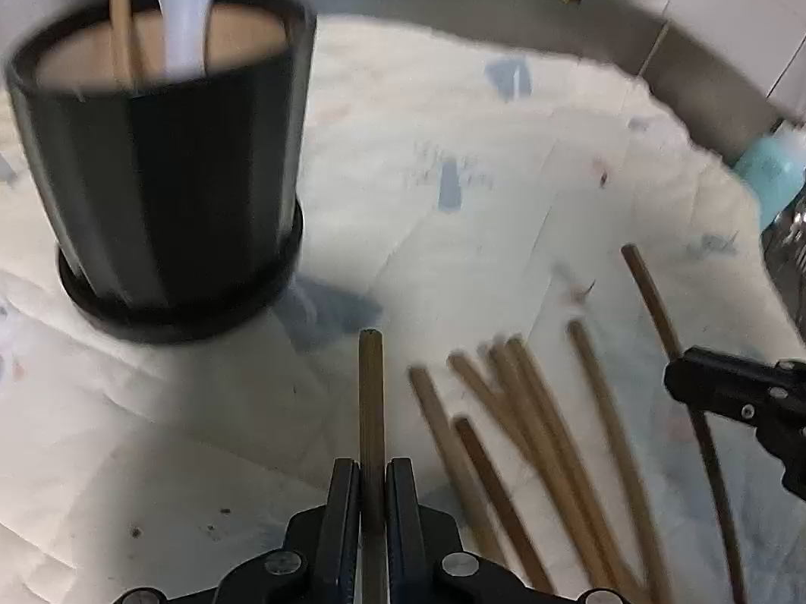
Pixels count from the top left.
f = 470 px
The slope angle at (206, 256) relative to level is 89 deg.
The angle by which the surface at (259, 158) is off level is 89 deg.
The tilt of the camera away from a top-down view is 38 deg.
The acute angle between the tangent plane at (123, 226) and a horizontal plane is 90 deg.
